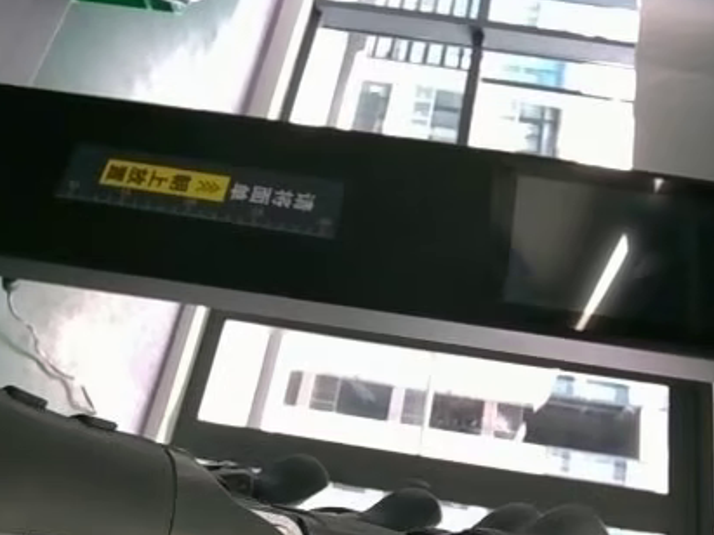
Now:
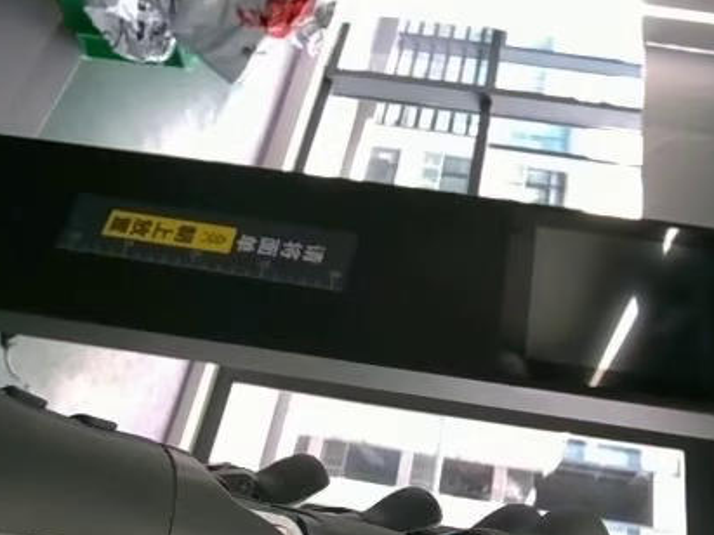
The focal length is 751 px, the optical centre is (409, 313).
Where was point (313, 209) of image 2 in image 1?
[303, 158]
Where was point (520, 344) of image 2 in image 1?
[505, 290]
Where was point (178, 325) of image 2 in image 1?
[173, 271]
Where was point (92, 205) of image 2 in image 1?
[89, 154]
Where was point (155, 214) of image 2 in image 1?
[150, 163]
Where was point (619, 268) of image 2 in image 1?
[603, 217]
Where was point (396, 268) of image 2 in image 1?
[385, 216]
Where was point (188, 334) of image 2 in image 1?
[183, 279]
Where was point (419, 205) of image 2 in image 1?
[406, 155]
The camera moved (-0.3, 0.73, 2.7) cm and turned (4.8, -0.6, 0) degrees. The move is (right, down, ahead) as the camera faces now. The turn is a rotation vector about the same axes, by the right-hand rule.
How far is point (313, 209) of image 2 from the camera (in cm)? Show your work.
Match in image 1: (303, 158)
Lens distortion: small
Corrected for the turn = (303, 158) rotated by (-4.8, 0.6, 0) degrees = (312, 223)
Shift in y = 223 - 209 = 14 px
Pixels from centre = 223 - 313 = -90 px
Depth = (focal length × move down - pixels from centre × move ahead) / shift = (751 × 0.73 - (-90) × 2.7) / 14 = (548.23 - (-243)) / 14 = 791.23 / 14 = 56.5 cm
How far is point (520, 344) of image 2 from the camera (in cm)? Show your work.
Match in image 1: (505, 290)
Lens distortion: small
Corrected for the turn = (505, 290) rotated by (-4.8, 0.6, 0) degrees = (513, 353)
Shift in y = 353 - 344 = 9 px, too small to triangulate
Estimated depth ≈ 52.5 cm
